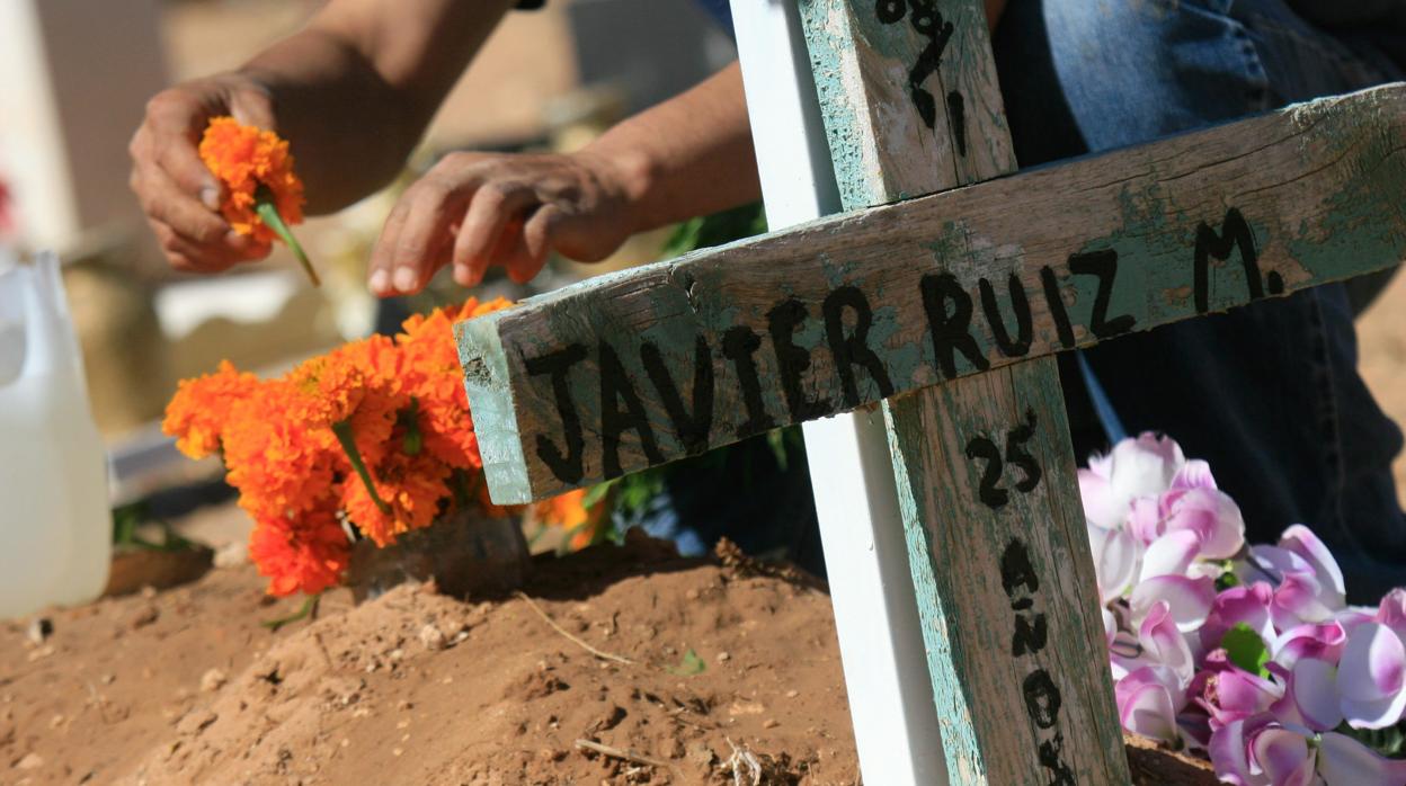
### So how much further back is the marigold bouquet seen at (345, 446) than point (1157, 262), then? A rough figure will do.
0.2 metres.

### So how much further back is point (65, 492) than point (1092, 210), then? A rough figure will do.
0.5 metres.

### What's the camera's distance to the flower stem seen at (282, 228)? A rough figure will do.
1.4 metres.

